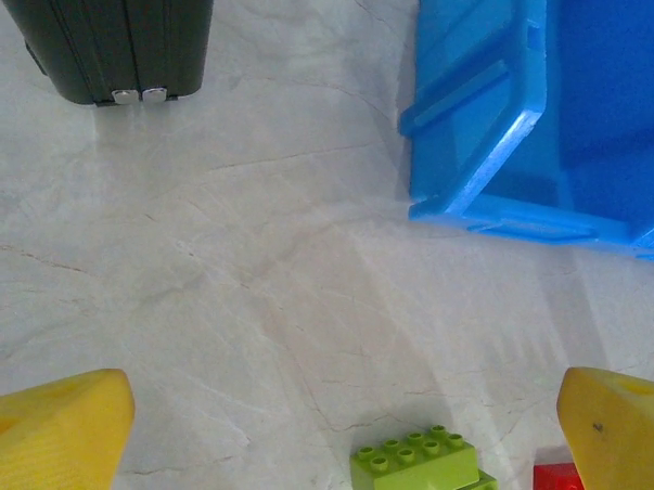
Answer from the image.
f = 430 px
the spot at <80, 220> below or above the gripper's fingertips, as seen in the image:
above
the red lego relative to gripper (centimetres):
right by 14, then down by 19, then forward by 11
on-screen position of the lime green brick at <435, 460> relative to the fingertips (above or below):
below
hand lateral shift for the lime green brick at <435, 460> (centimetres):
right by 5
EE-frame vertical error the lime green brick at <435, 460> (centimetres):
down by 14
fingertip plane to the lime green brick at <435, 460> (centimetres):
8
